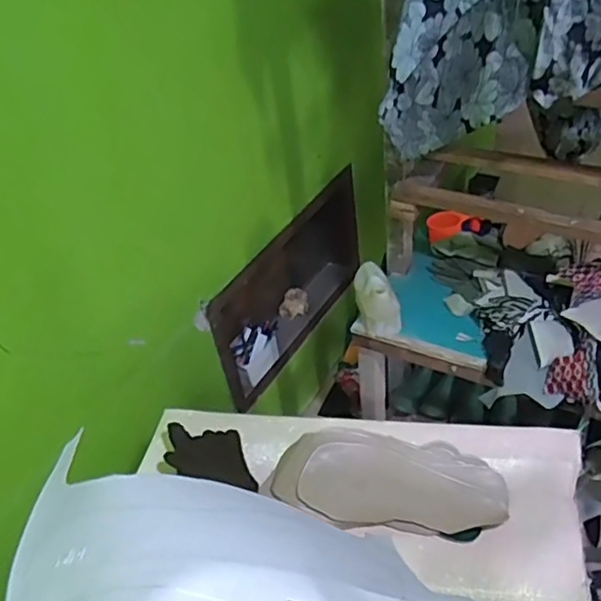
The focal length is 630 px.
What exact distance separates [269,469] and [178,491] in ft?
1.62

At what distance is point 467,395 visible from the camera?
4.787 feet

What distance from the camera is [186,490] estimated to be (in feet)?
1.26

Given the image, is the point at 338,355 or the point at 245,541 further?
the point at 338,355

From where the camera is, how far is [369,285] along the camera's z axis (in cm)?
115.9

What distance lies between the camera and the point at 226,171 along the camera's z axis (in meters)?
1.31

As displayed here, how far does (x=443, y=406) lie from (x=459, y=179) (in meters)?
0.78

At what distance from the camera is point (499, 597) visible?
2.300 ft

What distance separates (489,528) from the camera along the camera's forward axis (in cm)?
75.1

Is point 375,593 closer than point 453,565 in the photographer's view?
Yes

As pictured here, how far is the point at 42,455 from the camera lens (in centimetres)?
101.1

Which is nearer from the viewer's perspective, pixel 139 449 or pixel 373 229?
pixel 139 449

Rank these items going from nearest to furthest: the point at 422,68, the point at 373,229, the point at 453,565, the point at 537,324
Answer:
the point at 453,565 → the point at 422,68 → the point at 537,324 → the point at 373,229

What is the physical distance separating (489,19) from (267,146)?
0.61 metres

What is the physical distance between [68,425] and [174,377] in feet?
0.82

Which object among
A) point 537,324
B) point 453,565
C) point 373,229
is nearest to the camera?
point 453,565

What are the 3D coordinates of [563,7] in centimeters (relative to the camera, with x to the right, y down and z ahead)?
(33.9, -37.6, 81.0)

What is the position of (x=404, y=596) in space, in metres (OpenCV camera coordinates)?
(0.059, 0.167, 0.342)

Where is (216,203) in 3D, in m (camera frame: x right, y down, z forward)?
(-0.174, -0.201, 1.338)

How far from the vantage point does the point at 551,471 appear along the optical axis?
803 mm

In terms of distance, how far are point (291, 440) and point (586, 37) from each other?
2.184ft

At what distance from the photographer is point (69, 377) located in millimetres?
1045

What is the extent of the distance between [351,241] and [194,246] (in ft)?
2.00
